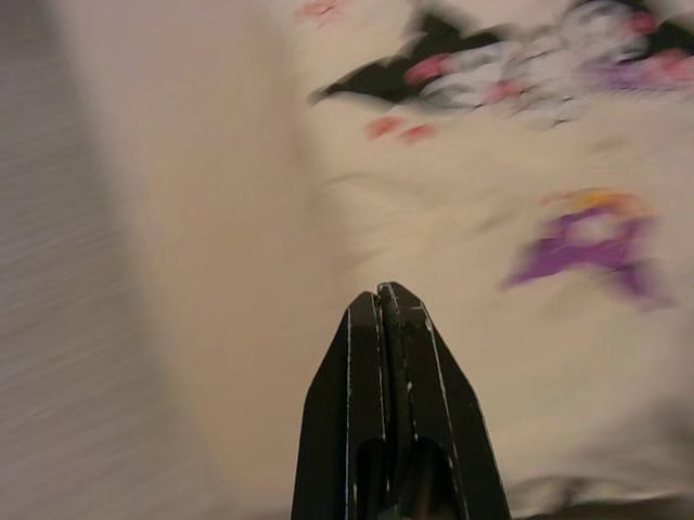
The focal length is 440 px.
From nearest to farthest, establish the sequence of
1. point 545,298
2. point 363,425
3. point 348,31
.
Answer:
point 363,425, point 545,298, point 348,31

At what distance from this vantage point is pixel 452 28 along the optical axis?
41.7cm

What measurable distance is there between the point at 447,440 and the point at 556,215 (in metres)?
0.28

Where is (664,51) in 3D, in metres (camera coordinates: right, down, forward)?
(0.347, -0.232, 0.491)

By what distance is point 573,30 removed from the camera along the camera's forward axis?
41.5cm

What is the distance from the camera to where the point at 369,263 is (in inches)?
13.14

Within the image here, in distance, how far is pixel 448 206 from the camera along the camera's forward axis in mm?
326

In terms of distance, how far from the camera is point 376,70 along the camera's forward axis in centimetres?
39.5

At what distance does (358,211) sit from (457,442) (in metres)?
0.29

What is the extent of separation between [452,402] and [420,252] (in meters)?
0.25

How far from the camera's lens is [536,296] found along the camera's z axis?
0.28 metres

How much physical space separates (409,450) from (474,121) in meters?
0.33

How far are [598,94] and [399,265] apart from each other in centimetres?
23.4

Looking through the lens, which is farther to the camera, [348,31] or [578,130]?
[348,31]

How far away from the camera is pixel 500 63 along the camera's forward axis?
388 millimetres

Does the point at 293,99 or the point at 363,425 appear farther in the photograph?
the point at 293,99

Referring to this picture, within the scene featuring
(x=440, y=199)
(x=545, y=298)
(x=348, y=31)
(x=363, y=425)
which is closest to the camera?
(x=363, y=425)

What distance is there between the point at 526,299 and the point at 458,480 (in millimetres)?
241

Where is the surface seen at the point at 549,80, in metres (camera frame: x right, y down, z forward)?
(0.169, -0.153, 0.377)

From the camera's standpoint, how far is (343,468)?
65 mm

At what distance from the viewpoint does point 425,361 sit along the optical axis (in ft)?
0.25

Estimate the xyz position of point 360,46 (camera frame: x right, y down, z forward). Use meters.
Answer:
(0.009, -0.199, 0.410)

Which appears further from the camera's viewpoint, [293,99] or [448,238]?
[293,99]
